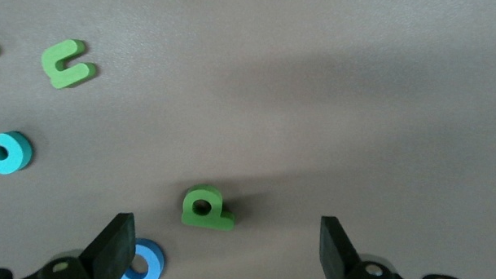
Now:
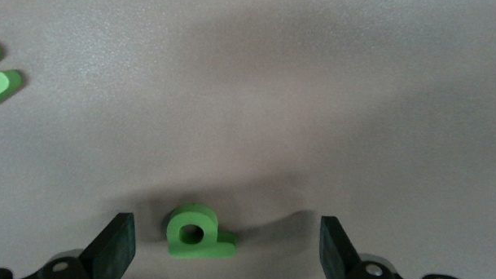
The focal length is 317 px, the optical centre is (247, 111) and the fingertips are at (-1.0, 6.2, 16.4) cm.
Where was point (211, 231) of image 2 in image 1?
[217, 207]
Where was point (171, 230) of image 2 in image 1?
[187, 202]
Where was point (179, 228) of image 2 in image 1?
[193, 201]
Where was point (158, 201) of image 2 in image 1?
[180, 178]
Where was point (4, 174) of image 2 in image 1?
[66, 140]
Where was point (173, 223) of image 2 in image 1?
[189, 197]
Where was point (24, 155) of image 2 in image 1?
[84, 127]
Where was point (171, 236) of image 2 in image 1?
[186, 206]
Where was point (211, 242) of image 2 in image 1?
[215, 216]
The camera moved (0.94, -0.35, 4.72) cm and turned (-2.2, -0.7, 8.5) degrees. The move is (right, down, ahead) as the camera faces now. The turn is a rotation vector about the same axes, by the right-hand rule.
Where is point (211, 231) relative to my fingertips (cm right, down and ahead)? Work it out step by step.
Same point in image 1: (217, 207)
Lens distortion: small
With the camera's turn undone = (217, 207) rotated by (2.2, 0.7, -8.5) degrees = (235, 197)
Shift in y = 197 - 231 = -34 px
Pixels from centre = 197 - 111 = 86 px
Depth = (focal length * move down - pixels from centre * move ahead) / shift = (317 * (-0.35) - 86 * 4.72) / (-34) = (-110.95 - 405.92) / (-34) = -516.87 / (-34) = 15.2 cm
Right of the camera = (x - centre x) * depth / focal length = (211 - 247) * 15.2 / 317 = -1.7 cm
Down from the camera = (y - centre y) * depth / focal length = (231 - 111) * 15.2 / 317 = 5.8 cm
Offset = (right, down, depth) - fingertips = (-1.7, 5.8, 15.2) - (-1.0, 6.2, 16.4) = (-0.7, -0.4, -1.2) cm
Between the fingers? yes
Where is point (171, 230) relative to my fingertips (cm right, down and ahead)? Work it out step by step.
Same point in image 1: (187, 202)
Lens distortion: small
With the camera's turn undone = (187, 202) rotated by (2.2, 0.7, -8.5) degrees = (205, 196)
Shift in x = 205 - 171 = 34 px
Pixels from centre = 205 - 247 = -42 px
Depth = (focal length * move right - pixels from centre * move ahead) / shift = (317 * 0.94 - (-42) * 4.72) / 34 = (297.98 - (-198.24)) / 34 = 496.22 / 34 = 14.6 cm
Right of the camera = (x - centre x) * depth / focal length = (171 - 247) * 14.6 / 317 = -3.5 cm
Down from the camera = (y - centre y) * depth / focal length = (230 - 111) * 14.6 / 317 = 5.5 cm
Offset = (right, down, depth) - fingertips = (-3.5, 5.5, 14.6) - (-1.0, 6.2, 16.4) = (-2.5, -0.7, -1.8) cm
Between the fingers? maybe
